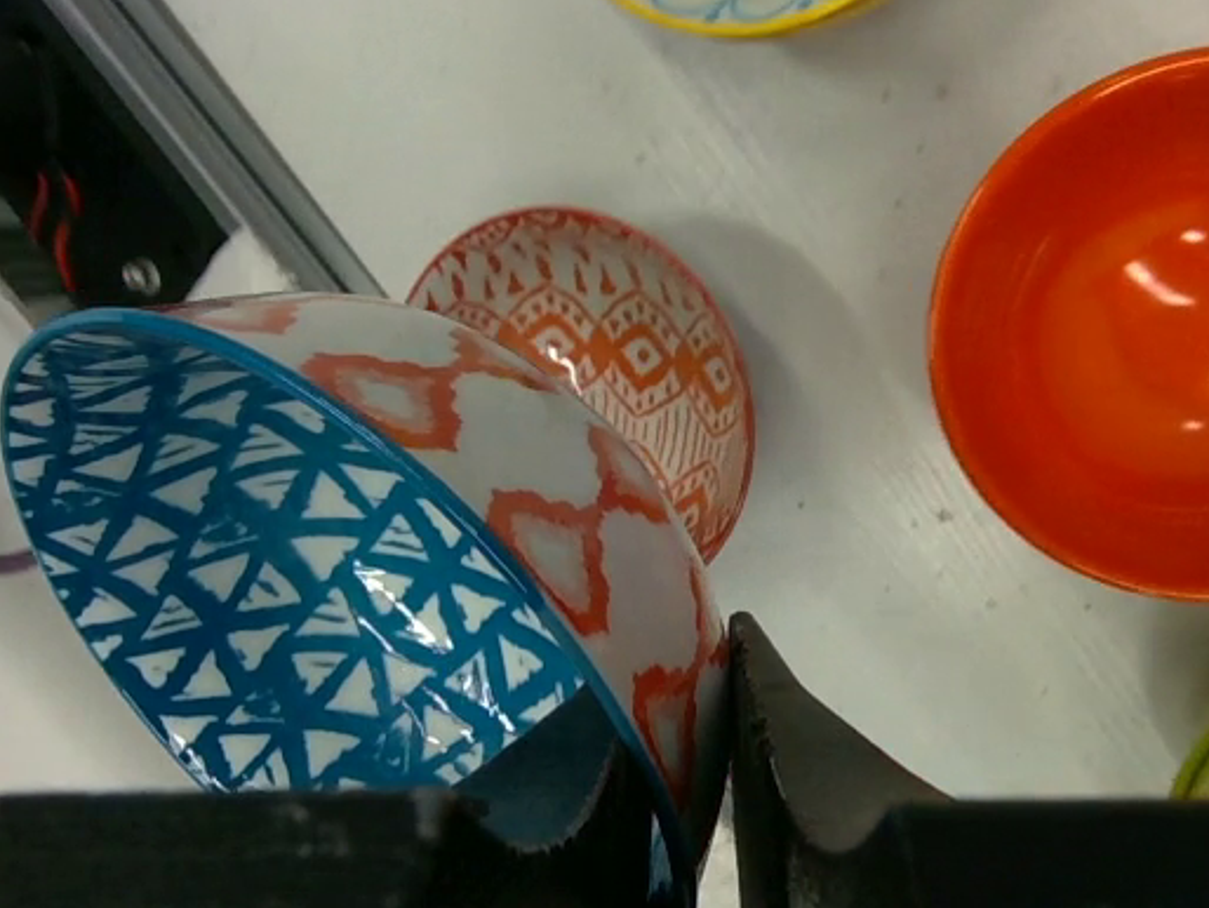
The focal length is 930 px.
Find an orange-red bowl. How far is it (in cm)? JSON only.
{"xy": [1186, 321], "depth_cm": 22.1}
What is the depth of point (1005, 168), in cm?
19.4
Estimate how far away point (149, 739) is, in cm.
44.4
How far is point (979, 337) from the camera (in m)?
0.213
